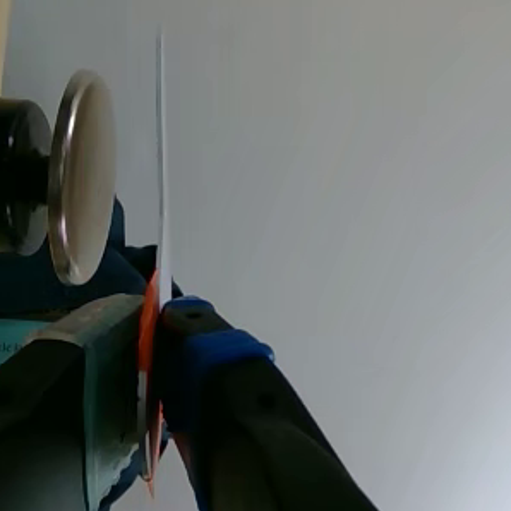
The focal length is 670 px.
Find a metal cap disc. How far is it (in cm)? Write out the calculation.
Position in the image: (83, 174)
Edges: (82, 71), (82, 283)
Size in the image = 283 - 71 = 212 px
Actual size ~ 4.7 cm
Distance = focal length * actual size / size in the image = 670 * 4.7 / 212 = 14.9 cm
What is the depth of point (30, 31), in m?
0.898
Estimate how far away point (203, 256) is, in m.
1.068
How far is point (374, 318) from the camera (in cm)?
112.3
